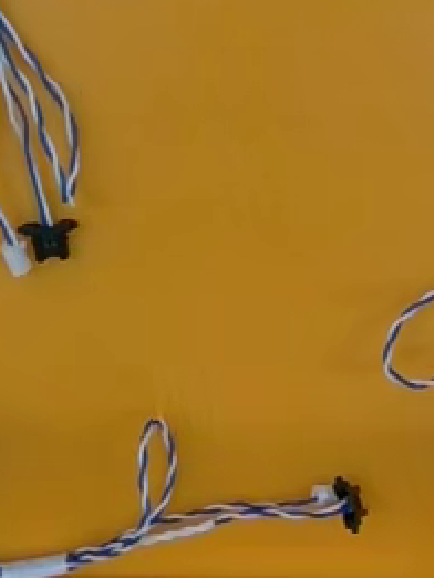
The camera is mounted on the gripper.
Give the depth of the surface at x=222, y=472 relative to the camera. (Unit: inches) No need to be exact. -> 10 in
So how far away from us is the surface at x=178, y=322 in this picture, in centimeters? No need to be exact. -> 24 cm
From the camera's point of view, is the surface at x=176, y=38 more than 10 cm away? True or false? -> True
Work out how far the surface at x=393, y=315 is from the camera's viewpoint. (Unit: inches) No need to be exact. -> 9 in
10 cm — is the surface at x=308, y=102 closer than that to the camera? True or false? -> False
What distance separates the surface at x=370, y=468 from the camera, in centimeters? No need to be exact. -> 25 cm
